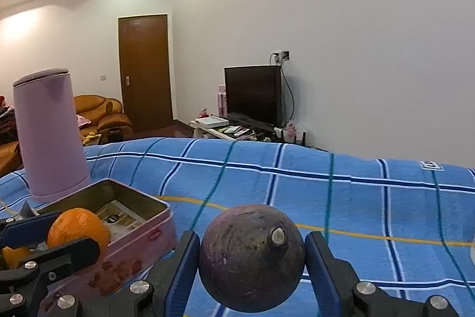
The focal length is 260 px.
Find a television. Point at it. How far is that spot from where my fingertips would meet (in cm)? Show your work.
Where the fingertips would meet: pixel (252, 241), depth ≈ 12.9 cm
Television: pixel (253, 88), depth ≈ 195.8 cm
Ahead = object depth − fingertip depth = 195.8 − 12.9 = 182.9 cm
Right of the fingertips ≈ 2.1 cm
Down from the fingertips ≈ -67.6 cm
Total distance = √(ahead² + right² + down²) = √(182.9² + 2.1² + (-67.6)²) = 195.0 cm
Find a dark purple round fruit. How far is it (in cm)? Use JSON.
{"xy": [253, 253], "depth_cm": 9.7}
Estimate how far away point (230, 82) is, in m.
2.200
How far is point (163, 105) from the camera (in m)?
4.240
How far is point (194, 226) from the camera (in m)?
0.299
